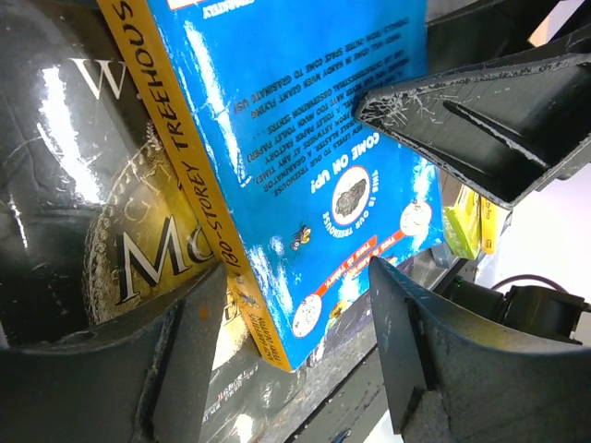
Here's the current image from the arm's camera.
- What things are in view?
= A blue paperback with a yellow spine, a dark book with gold artwork, black gripper parts, a black cable and some yellow-green items in the background.
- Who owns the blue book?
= Can't tell from the photo.
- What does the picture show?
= A wrist or hand-held camera looks past black gripper parts at a blue paperback with a yellow spine, lying on a dark book with gold artwork.
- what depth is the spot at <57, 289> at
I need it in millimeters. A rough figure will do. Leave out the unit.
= 98
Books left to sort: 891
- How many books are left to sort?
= There are 891 books left to sort.
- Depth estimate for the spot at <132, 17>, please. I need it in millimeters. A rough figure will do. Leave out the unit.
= 90
